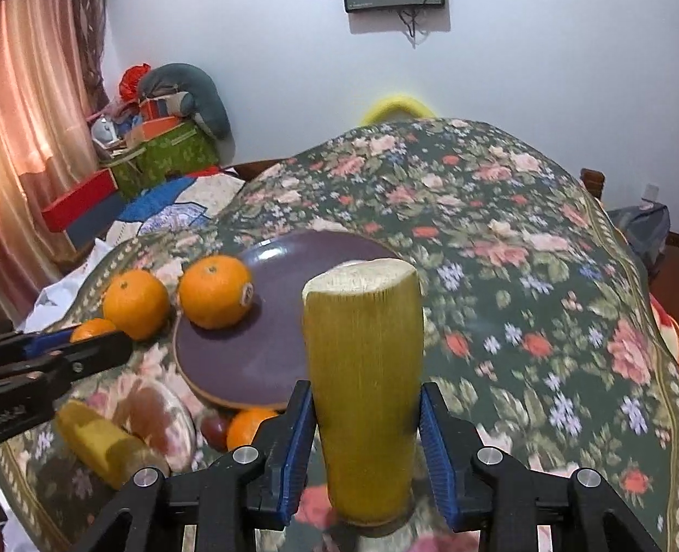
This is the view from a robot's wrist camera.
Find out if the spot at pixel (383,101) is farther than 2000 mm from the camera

no

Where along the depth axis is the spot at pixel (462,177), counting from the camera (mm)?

about 504 mm

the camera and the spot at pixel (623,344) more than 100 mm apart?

yes

